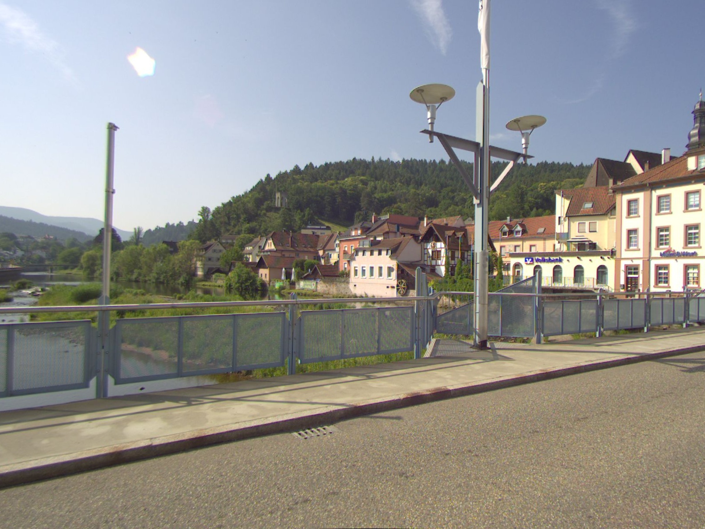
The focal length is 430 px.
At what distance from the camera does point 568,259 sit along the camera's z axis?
48.1m

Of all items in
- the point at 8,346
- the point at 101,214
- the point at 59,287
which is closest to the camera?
the point at 8,346

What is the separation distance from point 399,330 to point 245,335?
8.32ft

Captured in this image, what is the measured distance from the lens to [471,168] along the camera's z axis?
818 centimetres

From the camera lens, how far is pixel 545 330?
9.06m

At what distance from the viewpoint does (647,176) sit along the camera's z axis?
41.2 metres

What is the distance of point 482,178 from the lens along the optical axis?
811 cm

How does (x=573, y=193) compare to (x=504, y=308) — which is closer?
(x=504, y=308)

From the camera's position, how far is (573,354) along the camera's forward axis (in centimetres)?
716

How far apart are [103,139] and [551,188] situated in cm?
7092

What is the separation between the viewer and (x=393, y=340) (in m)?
6.97

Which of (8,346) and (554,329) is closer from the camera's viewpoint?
(8,346)

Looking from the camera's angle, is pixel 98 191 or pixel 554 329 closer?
pixel 98 191

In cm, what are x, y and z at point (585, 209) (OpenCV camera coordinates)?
(3237, -727, 5860)

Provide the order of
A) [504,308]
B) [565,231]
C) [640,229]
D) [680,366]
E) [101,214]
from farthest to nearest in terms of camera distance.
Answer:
[565,231] → [640,229] → [504,308] → [680,366] → [101,214]

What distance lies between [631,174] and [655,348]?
1764 inches

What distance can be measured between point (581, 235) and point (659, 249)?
16.6m

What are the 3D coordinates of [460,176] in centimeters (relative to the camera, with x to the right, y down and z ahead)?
(203, -157, 799)

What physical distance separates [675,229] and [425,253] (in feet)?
129

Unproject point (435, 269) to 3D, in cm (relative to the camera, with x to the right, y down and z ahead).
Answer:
(1411, 77, 7209)

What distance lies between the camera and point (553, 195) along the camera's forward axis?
66.4m

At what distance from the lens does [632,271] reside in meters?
42.5

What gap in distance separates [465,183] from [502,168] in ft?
3.40
